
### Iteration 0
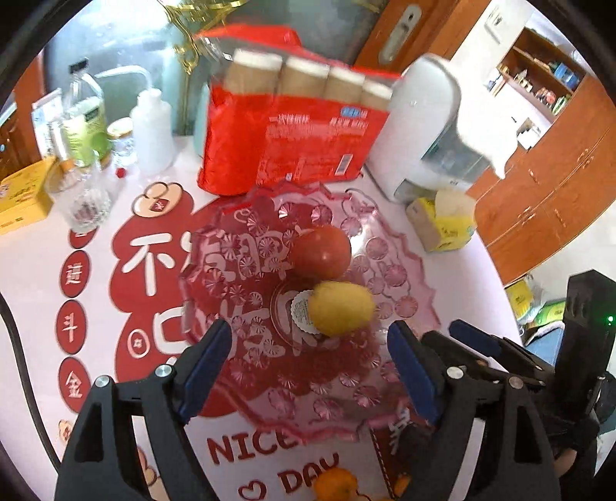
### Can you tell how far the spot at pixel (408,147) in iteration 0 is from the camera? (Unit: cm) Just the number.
33.7


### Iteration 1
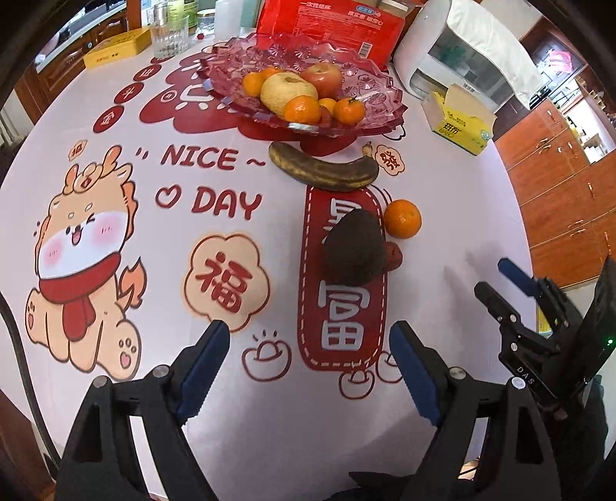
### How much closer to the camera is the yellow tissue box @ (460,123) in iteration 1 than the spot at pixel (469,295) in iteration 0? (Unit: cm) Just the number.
7.5

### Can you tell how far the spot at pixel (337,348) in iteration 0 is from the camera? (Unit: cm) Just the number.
26.0

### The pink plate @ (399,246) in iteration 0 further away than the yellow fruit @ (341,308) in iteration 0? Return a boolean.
True

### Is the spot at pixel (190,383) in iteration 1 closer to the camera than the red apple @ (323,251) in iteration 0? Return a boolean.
True

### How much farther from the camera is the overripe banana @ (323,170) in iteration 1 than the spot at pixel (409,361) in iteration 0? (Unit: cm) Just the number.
14.4

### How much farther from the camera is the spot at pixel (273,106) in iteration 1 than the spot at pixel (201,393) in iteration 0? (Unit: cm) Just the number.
15.3

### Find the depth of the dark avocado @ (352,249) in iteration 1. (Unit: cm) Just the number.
19.0

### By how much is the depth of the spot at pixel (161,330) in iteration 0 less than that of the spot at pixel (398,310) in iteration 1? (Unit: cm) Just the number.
3.6

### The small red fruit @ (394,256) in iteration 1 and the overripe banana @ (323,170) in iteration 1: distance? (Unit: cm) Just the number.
11.3

